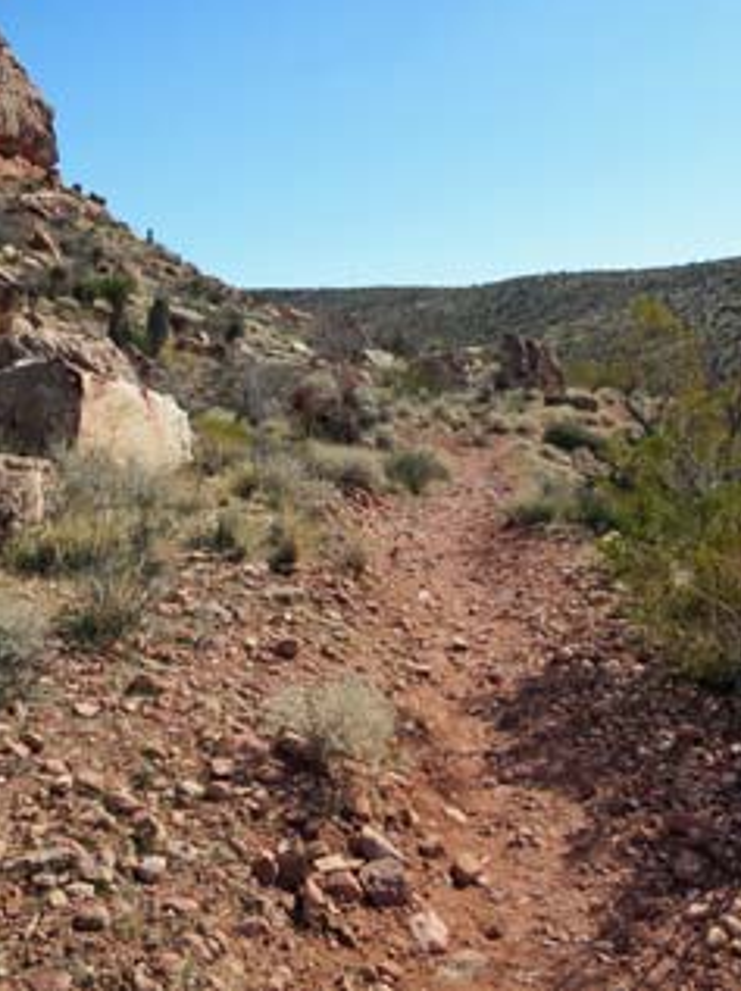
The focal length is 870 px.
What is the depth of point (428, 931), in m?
3.346
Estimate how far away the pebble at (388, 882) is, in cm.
345.3
